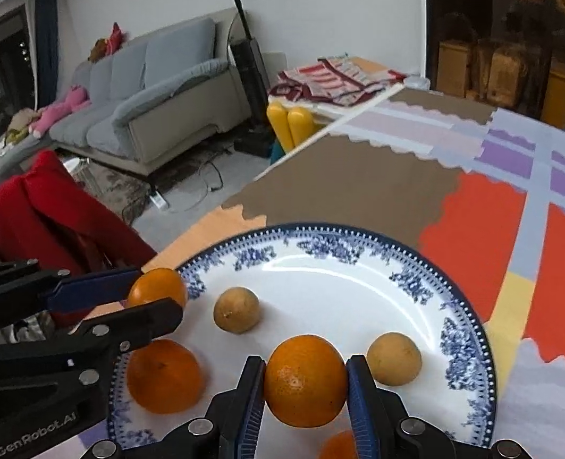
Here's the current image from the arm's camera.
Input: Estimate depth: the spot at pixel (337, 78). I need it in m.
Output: 1.230 m
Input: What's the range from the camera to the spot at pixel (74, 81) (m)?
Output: 3.022 m
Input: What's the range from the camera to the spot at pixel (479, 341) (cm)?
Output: 14.3 cm
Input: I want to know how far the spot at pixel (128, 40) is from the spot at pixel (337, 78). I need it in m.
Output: 2.369 m
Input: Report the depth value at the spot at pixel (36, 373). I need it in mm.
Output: 83 mm
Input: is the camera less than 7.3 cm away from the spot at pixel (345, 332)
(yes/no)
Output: No
